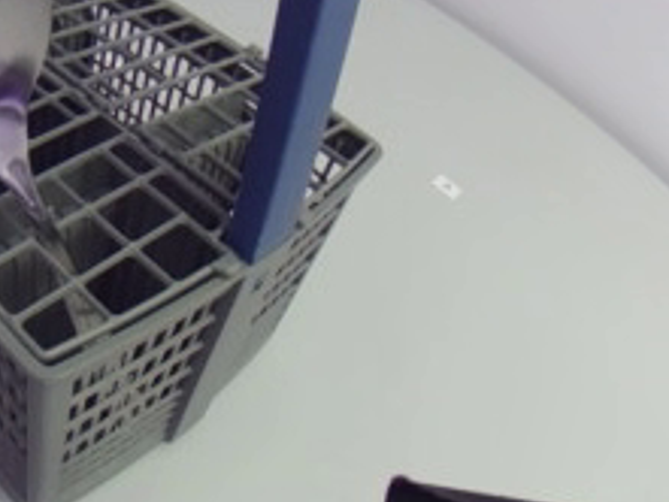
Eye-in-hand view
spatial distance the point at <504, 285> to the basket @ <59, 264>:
30.9 cm
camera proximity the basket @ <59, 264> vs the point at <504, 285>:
The basket @ <59, 264>
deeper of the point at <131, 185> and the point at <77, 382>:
The point at <131, 185>
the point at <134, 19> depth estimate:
24.9 cm
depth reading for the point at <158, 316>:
16.3 cm
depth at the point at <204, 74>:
23.6 cm
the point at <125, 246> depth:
16.9 cm
